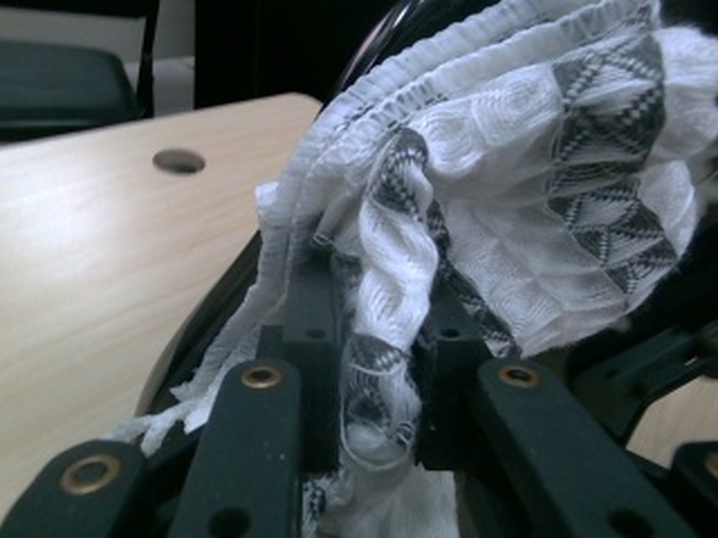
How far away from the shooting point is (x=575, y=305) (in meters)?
0.10

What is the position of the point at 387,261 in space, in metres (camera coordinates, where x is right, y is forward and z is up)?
(0.005, 0.087, 0.001)

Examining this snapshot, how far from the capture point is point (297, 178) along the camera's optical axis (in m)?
0.09

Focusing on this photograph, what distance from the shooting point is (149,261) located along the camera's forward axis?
348mm

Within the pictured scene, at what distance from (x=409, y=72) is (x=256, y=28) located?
1.52m

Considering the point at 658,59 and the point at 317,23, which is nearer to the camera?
the point at 658,59

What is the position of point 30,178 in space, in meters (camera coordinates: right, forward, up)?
(-0.274, 0.381, 0.076)

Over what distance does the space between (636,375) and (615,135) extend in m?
0.13

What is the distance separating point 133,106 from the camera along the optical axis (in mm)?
1002

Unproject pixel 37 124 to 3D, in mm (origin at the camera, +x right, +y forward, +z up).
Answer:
(-620, 882, 279)

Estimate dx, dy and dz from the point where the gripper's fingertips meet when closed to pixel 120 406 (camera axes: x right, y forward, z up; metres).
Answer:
(-0.133, 0.146, -0.070)

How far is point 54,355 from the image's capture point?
0.889ft

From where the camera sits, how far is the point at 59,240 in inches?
13.32

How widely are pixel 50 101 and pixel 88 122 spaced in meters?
0.08

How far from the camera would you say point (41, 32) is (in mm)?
1147

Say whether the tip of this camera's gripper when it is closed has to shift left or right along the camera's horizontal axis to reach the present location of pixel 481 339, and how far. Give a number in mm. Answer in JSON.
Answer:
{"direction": "right", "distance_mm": 20}

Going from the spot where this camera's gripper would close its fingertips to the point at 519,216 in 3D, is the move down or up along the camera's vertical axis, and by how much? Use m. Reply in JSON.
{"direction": "up", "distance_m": 0.018}

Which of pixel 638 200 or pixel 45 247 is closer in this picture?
pixel 638 200

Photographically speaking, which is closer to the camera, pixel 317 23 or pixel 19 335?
pixel 19 335

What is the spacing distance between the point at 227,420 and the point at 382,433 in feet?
0.10

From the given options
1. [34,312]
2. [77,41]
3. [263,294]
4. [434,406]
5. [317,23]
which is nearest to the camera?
[434,406]

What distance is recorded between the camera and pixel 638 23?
3.37 inches

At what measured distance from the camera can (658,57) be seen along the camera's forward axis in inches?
3.23

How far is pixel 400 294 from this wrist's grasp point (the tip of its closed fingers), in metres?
0.03

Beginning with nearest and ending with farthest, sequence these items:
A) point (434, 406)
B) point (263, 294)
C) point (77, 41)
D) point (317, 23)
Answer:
1. point (434, 406)
2. point (263, 294)
3. point (77, 41)
4. point (317, 23)

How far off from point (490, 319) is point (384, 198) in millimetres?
34
